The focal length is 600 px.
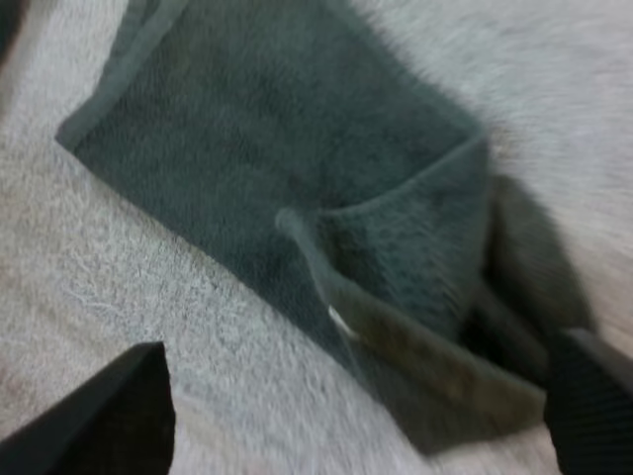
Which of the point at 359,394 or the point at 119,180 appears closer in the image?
the point at 359,394

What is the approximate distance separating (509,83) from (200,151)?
141 mm

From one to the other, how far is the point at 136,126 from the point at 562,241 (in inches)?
8.19

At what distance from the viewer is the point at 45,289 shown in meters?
0.318

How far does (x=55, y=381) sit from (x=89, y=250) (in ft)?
0.226

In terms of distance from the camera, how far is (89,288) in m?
0.310

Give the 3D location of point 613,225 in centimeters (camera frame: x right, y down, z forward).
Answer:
(10.5, -0.8, 21.9)

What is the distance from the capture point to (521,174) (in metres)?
0.234

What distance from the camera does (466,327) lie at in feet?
0.740

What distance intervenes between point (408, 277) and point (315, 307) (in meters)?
0.048

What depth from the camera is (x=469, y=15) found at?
251 millimetres

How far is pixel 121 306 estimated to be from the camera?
303mm

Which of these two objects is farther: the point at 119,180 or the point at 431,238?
the point at 119,180

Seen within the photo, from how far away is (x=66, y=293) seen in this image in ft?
1.029

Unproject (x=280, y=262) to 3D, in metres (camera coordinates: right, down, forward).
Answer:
(-0.019, 0.007, 0.264)

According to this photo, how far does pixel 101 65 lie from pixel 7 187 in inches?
3.38

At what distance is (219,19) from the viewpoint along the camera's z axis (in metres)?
0.290

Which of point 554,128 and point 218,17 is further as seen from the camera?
point 218,17

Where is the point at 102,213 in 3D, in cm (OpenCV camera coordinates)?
(-11.4, -1.7, 31.3)

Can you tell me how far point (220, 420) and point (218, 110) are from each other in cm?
14.3

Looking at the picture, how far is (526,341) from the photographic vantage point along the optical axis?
0.220 meters
